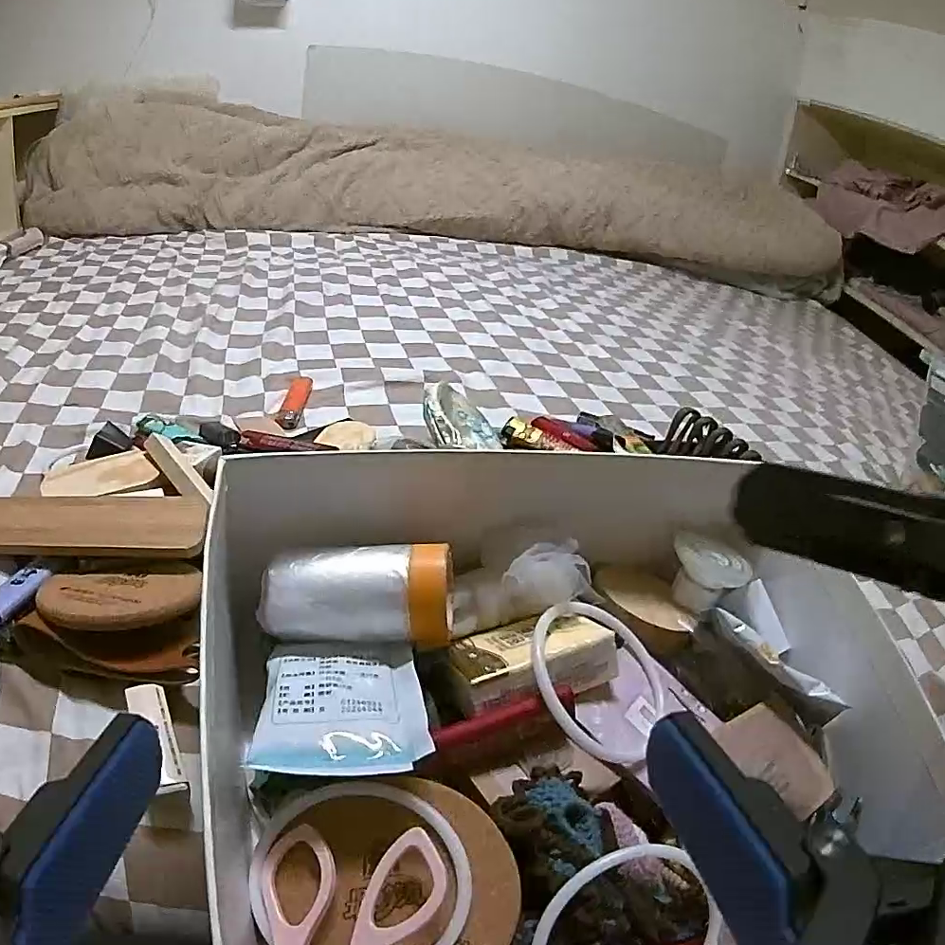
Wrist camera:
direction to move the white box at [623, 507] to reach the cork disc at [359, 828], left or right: left
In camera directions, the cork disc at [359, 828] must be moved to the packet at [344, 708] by 0.6 cm to the left, 4.6 cm up and 1.1 cm forward.
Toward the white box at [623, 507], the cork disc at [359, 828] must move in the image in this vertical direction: up.
